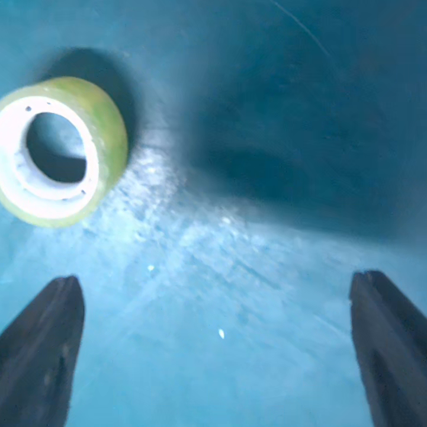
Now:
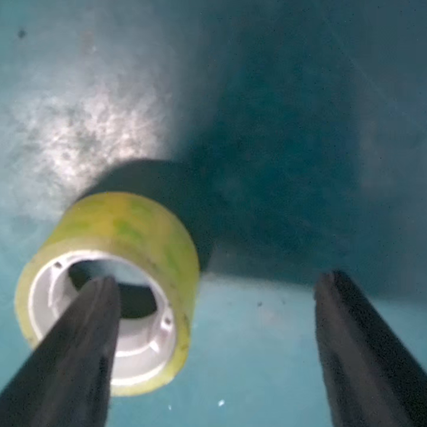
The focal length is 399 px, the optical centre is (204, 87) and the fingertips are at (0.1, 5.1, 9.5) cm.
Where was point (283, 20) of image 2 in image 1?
out of view
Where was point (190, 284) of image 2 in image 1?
[119, 145]
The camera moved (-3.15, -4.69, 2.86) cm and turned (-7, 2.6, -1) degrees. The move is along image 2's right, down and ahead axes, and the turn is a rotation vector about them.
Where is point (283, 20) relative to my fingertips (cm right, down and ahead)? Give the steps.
Same point in image 1: out of view, so can't triangulate
Estimated depth ≈ 9.1 cm
Right of the camera = (x - centre x) · depth / focal length = (283 - 204) · 9.1 / 399 = 1.8 cm
Down from the camera = (y - centre y) · depth / focal length = (20 - 87) · 9.1 / 399 = -1.5 cm
Offset = (right, down, depth) - fingertips = (1.8, -1.5, 9.1) - (0.1, 5.1, 9.5) = (1.7, -6.6, -0.4) cm
Between the fingers? no
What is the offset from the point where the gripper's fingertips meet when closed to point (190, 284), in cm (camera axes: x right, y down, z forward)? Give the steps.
Same point in image 1: (119, 145)
Lens distortion: small
With the camera's turn undone = (119, 145) rotated by (7, -2.6, 1) degrees = (100, 95)
Parallax in y = 95 - 284 = -189 px
Pixels from centre = 95 - 87 = 8 px
Depth = (focal length · move down - pixels from centre · move ahead) / parallax = (399 · (-4.69) - 8 · 2.86) / (-189) = (-1871.31 - 22.88) / (-189) = -1894.19 / (-189) = 10.0 cm
Right of the camera ≈ -0.4 cm
Down from the camera ≈ 4.6 cm
Offset = (right, down, depth) - fingertips = (-0.4, 4.6, 10.0) - (0.1, 5.1, 9.5) = (-0.5, -0.5, 0.5) cm
Between the fingers? maybe
